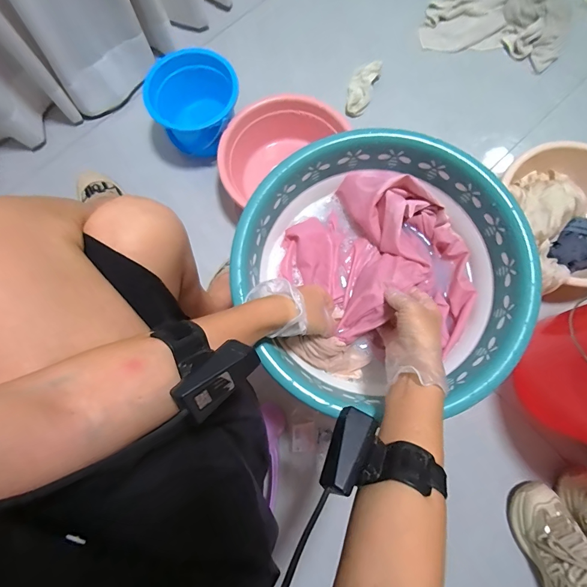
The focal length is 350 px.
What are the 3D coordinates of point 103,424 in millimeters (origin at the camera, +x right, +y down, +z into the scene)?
(-132, 91, 241)

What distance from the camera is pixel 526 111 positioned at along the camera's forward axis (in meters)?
0.925

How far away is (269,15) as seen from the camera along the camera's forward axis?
1025 mm

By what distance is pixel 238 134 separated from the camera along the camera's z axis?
2.615ft

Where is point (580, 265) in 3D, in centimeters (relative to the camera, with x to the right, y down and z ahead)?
(65.7, -6.4, 79.1)

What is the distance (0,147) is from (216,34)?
25.40 inches

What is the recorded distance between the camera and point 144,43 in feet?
2.714

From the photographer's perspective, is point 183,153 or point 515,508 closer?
point 515,508

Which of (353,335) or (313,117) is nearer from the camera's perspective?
(353,335)

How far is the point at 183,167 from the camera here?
880 millimetres

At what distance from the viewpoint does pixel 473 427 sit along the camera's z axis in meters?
0.787

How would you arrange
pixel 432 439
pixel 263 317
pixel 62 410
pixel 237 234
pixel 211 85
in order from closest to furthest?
pixel 62 410 < pixel 432 439 < pixel 263 317 < pixel 237 234 < pixel 211 85

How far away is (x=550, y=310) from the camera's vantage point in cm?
79.4

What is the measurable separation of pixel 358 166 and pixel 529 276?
267 millimetres

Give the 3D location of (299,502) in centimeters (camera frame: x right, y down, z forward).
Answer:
(1.3, 43.4, 71.9)

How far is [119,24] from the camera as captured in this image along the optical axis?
870 millimetres

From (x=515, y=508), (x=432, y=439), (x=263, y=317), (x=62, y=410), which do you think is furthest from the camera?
(x=515, y=508)

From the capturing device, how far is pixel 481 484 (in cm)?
77.9

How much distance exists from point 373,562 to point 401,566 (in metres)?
0.020

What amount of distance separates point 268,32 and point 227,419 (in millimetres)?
1146

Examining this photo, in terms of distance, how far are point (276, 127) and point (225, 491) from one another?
0.760 meters

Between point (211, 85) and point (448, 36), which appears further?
point (448, 36)

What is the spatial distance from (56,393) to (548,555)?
86.4 cm
